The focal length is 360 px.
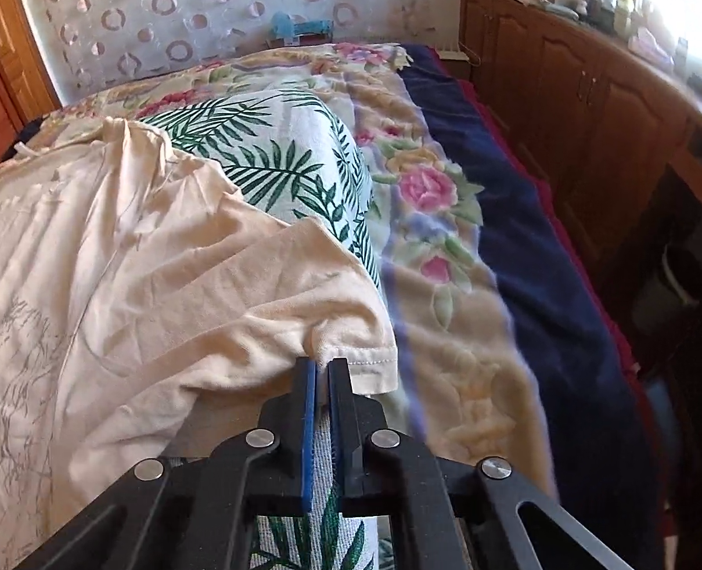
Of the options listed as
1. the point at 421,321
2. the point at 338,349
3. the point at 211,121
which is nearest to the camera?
the point at 338,349

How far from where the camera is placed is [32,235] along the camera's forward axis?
0.183 metres

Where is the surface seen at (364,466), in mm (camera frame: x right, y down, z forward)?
(4, 42, 76)

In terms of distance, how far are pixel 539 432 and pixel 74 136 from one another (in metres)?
1.260

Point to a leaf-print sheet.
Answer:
[277,154]

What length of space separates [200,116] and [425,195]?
1.278 feet

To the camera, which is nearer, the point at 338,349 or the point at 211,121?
the point at 338,349

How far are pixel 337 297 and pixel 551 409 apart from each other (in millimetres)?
345

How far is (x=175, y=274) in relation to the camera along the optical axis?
0.156 metres

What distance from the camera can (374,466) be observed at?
2.96 inches

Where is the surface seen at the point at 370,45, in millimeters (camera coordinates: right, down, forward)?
(81, -789, 1002)

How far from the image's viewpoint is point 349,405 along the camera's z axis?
0.096 m

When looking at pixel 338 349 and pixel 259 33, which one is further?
pixel 259 33

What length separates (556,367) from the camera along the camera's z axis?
1.238ft

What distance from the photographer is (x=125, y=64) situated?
1396 millimetres

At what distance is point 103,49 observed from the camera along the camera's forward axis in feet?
4.212

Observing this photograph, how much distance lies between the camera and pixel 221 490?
0.197 feet

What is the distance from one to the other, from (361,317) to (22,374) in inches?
6.99
